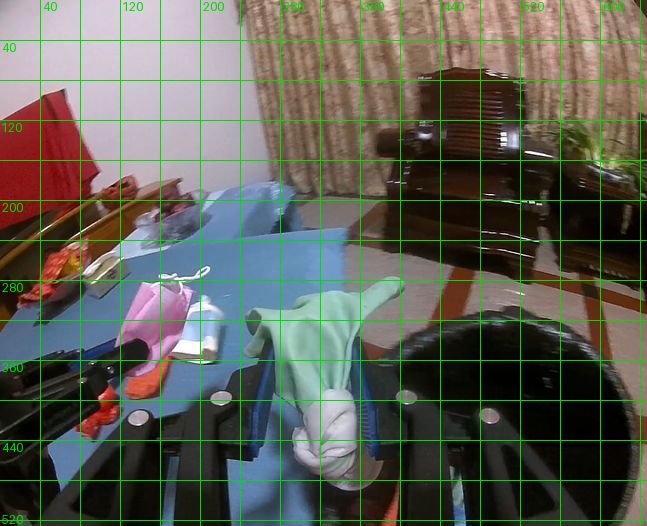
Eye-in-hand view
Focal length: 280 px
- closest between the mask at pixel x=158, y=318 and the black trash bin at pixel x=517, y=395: The mask
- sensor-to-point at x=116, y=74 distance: 1.17 m
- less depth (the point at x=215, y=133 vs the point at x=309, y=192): The point at x=215, y=133
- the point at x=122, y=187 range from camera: 1.25 m
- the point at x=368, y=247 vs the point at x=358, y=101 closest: The point at x=368, y=247
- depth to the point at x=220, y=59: 1.85 m
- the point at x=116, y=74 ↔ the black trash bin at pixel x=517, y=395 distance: 2.35 m
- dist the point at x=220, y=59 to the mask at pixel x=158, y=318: 2.59 m
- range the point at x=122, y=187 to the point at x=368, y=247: 1.45 m
